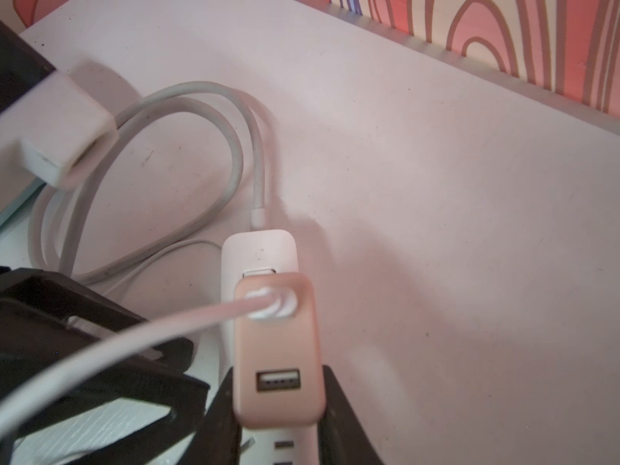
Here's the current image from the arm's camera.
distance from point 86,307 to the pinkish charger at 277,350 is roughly 0.104 m
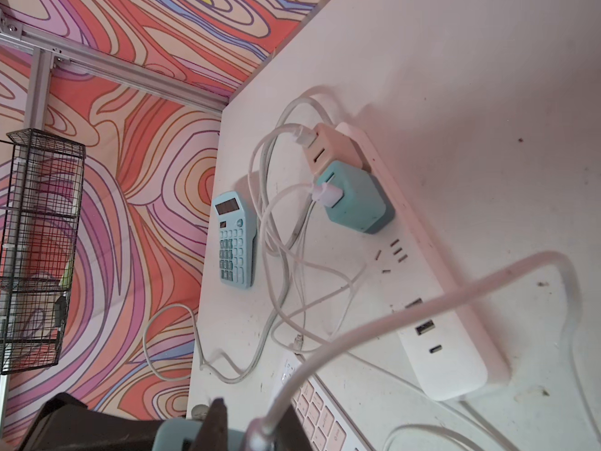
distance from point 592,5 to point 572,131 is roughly 0.062 m
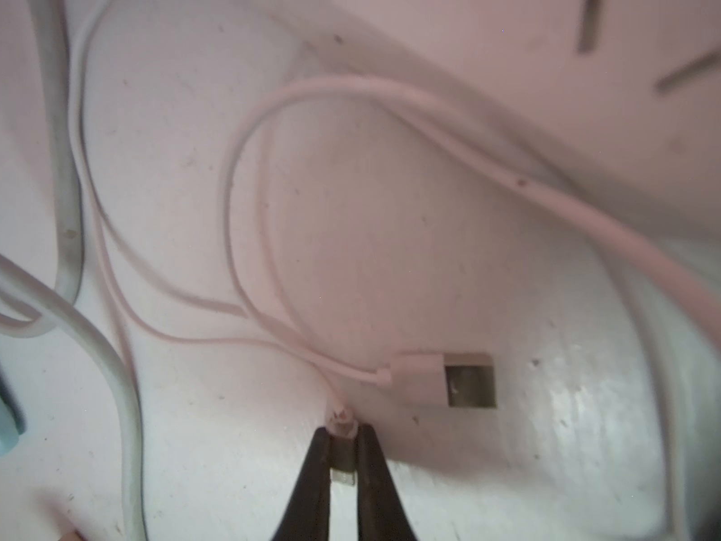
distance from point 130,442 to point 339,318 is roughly 0.113 m
